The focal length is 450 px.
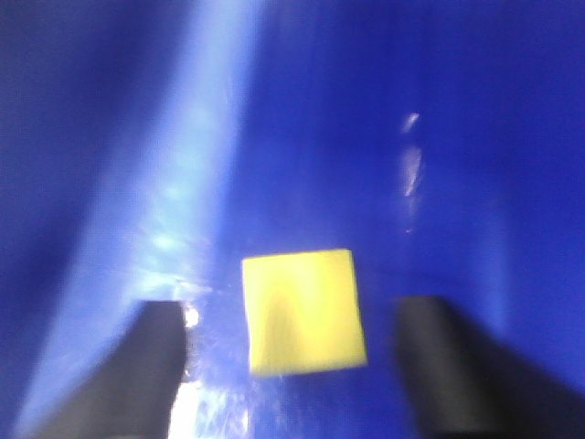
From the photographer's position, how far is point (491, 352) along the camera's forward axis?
8.5cm

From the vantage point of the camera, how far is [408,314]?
0.340 feet

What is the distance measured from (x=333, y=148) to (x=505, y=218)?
0.437ft

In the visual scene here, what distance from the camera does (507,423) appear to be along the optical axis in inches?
2.71

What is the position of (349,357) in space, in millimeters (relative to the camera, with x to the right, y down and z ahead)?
(30, 79, 234)

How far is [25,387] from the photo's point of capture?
25.6 centimetres

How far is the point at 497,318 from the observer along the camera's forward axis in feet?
0.941

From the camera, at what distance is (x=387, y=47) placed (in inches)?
15.26

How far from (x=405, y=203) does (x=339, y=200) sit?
0.048m

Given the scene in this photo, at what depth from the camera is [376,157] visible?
0.344m

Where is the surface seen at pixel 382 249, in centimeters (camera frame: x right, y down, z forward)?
(6.4, 3.1, 31.7)

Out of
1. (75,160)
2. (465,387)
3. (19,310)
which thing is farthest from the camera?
(75,160)

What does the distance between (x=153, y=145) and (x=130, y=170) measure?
0.025m

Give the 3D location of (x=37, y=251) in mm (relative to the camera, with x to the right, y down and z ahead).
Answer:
(-158, 29, 282)

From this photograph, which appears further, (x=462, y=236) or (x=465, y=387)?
(x=462, y=236)

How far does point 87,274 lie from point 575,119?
0.996 ft

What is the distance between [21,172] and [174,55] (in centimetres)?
16.9

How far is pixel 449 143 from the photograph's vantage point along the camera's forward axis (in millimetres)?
352

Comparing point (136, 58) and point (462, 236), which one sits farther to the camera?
point (136, 58)

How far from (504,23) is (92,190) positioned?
1.170ft

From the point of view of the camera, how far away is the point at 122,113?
34.3cm

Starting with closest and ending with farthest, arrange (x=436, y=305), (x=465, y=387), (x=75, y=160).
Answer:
1. (x=465, y=387)
2. (x=436, y=305)
3. (x=75, y=160)
